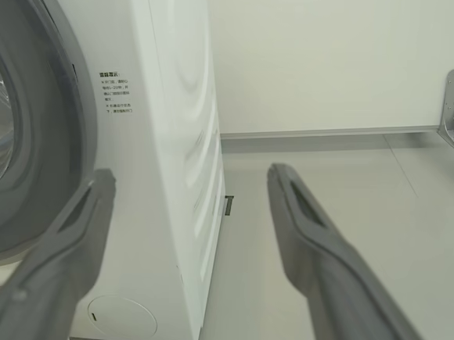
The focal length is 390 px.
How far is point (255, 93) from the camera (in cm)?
104.9
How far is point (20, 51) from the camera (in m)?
0.39
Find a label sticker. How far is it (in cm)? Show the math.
Location: (116, 88)
Edges: (113, 71), (118, 113)
Size in the image = √((118 − 113)² + (113 − 71)²) = 42 px
True size ≈ 4.6 cm
Depth = focal length × true size ÷ size in the image = 390 × 4.6 ÷ 42 = 42.7 cm
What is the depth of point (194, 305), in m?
0.58
